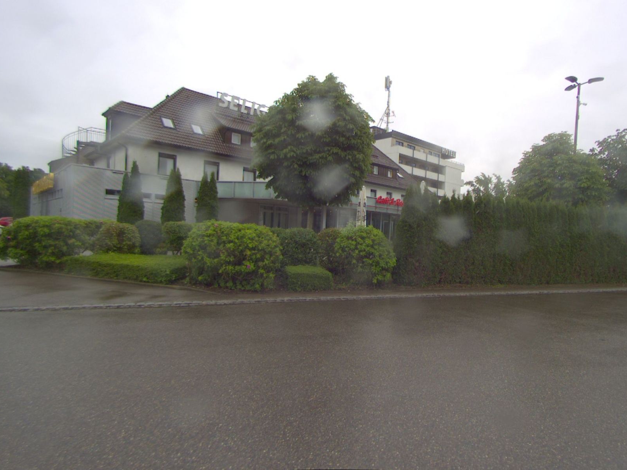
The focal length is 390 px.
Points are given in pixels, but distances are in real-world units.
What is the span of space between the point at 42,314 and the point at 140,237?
388 cm

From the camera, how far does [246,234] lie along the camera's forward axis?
9648mm

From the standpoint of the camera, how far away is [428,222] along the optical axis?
11.6 metres

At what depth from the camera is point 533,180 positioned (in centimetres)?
1764

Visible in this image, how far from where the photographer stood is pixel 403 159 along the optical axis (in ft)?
228

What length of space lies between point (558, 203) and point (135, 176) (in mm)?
18122

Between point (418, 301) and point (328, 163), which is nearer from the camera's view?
point (418, 301)

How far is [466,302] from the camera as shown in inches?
481

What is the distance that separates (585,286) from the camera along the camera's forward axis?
40.8 ft

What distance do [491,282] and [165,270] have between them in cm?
1004

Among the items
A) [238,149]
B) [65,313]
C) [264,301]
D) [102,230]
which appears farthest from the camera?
[238,149]

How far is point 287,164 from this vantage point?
1594 cm

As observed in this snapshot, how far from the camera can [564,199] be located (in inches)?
665

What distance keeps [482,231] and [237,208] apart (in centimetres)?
1664

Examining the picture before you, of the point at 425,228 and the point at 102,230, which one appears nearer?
the point at 425,228

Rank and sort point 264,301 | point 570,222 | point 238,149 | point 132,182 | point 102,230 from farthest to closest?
point 238,149 > point 132,182 > point 570,222 > point 102,230 > point 264,301

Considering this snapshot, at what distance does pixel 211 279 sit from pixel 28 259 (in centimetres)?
572

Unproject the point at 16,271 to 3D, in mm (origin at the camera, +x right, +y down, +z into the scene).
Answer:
(-8034, 957, 10998)

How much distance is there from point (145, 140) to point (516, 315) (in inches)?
934

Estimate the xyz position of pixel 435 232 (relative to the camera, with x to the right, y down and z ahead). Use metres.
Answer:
(3.80, -0.07, 11.80)

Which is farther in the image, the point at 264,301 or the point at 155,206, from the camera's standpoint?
the point at 155,206

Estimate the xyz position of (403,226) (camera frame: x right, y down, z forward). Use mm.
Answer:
(2702, -249, 11462)

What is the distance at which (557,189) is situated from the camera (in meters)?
17.5
